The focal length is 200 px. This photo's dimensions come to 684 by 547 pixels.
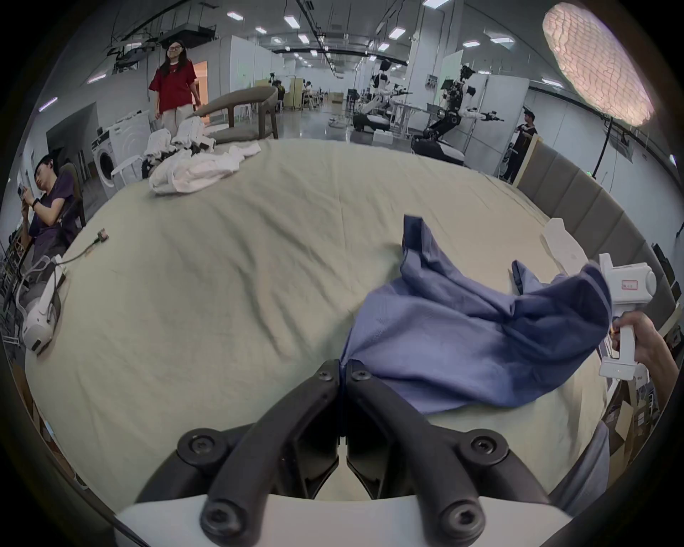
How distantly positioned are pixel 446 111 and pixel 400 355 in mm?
2873

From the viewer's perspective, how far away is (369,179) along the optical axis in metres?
0.48

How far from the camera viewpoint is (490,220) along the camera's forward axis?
17.92 inches

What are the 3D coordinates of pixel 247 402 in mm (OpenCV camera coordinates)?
(-90, 122, 153)

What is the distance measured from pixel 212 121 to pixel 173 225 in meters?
6.98

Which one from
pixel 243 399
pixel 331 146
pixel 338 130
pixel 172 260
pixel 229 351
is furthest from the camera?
pixel 338 130

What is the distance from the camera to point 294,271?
259mm

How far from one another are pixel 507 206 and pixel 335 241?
0.72 m

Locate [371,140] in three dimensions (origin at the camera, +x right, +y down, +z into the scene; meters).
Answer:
(0.475, -2.163, 2.801)

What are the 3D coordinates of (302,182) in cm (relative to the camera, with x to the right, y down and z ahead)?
(-9.2, -21.2, 42.9)

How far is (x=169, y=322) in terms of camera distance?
185 millimetres

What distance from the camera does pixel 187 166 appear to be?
36.9 cm

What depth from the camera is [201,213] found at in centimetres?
32.3

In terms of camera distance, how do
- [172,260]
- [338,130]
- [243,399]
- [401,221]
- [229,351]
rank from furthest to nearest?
1. [338,130]
2. [401,221]
3. [172,260]
4. [229,351]
5. [243,399]

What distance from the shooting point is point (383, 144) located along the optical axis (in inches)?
106.37

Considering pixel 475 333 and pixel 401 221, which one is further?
pixel 401 221

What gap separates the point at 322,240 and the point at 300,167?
1.024ft

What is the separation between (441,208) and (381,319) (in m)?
0.38

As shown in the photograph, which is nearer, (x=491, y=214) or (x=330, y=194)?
(x=330, y=194)

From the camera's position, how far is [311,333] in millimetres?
209

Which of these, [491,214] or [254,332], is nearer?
[254,332]

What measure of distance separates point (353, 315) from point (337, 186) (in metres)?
0.32

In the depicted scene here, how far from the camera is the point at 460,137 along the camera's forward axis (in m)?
2.63
